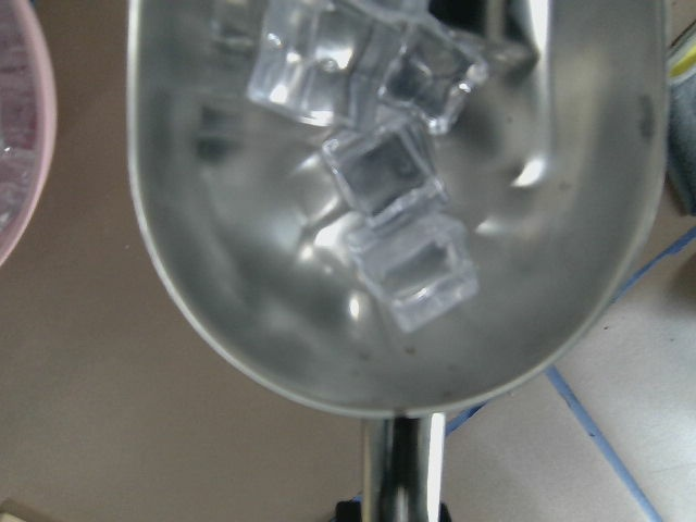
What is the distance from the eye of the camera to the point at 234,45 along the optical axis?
13.0 cm

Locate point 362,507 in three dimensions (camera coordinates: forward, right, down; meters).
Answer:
(0.109, 0.003, 0.054)

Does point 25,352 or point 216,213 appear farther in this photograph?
point 25,352

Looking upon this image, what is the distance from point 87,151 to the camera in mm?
276

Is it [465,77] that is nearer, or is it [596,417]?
[465,77]

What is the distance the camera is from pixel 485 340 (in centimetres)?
11.6

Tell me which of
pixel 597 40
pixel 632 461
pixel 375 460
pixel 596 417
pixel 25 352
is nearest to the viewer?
pixel 375 460

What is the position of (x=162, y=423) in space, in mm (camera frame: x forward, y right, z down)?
(342, -127, 112)

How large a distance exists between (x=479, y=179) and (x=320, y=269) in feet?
0.16

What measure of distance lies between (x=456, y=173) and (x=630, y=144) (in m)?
0.05

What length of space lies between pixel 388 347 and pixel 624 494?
493 mm

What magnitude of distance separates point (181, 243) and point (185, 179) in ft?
0.06

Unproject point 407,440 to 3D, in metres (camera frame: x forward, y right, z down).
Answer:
(0.102, 0.012, 0.037)

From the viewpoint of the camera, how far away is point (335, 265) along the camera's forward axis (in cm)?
12.5

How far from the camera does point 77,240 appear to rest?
290 millimetres

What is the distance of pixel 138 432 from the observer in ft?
1.11

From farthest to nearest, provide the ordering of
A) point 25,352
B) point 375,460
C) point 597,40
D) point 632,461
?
point 632,461 → point 25,352 → point 597,40 → point 375,460

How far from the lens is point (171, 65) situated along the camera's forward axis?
12.9 centimetres

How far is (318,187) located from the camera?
5.11 inches

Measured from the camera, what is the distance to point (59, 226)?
0.937ft

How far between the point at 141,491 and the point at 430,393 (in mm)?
329

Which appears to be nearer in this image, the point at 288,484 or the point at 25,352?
the point at 25,352

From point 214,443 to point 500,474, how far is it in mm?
245
